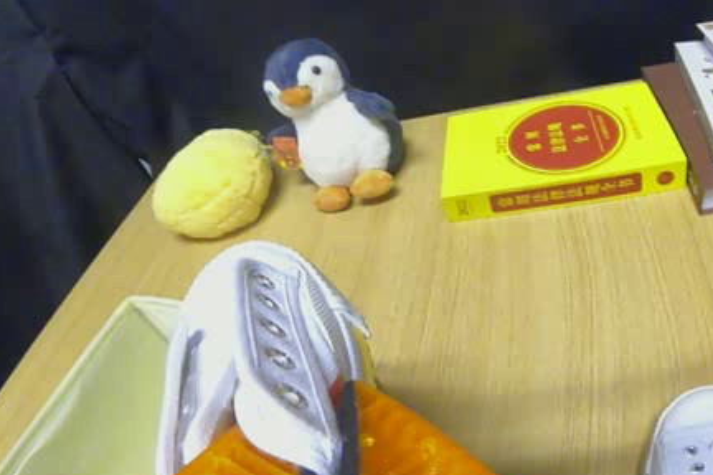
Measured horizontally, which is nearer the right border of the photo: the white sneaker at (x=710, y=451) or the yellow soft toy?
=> the white sneaker
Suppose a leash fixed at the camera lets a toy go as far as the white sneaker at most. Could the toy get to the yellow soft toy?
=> no
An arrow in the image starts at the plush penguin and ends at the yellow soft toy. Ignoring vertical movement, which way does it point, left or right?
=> left
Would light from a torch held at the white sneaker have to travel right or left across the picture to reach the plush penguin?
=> left
